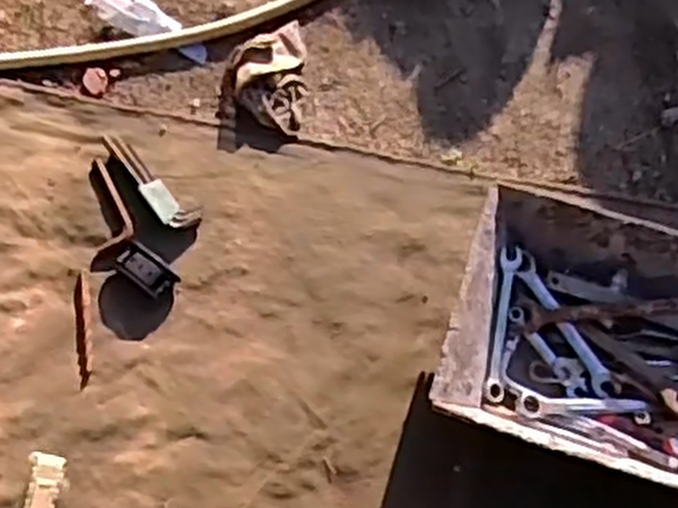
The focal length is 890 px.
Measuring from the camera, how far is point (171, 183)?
46.33 inches

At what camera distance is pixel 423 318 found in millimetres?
1146

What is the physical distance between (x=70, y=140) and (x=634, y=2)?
2.772ft

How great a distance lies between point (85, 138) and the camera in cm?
118.3

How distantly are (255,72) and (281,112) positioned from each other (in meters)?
0.063

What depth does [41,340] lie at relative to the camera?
1.081 m

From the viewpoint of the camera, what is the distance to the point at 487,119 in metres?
1.275

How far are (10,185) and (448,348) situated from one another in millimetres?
599

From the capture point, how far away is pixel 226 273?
3.756 feet

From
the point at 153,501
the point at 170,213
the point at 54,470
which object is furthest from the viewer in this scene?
the point at 170,213

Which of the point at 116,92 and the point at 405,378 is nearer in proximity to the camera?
the point at 405,378

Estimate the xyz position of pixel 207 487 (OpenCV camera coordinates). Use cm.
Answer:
(-15.8, 27.9, 104.2)

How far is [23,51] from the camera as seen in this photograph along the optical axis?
1.234 m

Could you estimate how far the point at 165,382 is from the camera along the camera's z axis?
108.1cm

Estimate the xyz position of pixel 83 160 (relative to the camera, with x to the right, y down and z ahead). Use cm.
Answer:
(-33.8, -12.3, 116.5)

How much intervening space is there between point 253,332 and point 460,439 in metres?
0.287

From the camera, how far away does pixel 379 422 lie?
1092 millimetres

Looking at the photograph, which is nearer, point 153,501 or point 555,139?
point 153,501

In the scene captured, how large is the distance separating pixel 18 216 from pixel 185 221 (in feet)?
0.714

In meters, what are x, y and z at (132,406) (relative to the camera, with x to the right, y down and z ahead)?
(-0.254, 0.188, 1.070)

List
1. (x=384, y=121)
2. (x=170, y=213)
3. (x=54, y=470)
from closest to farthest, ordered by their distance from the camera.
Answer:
(x=54, y=470)
(x=170, y=213)
(x=384, y=121)

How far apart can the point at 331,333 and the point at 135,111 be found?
1.352ft

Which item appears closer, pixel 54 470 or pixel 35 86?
pixel 54 470
